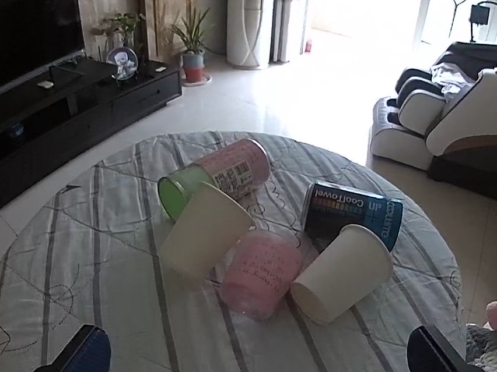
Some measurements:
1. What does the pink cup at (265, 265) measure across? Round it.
Approx. 6 cm
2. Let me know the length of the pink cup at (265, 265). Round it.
Approx. 8 cm
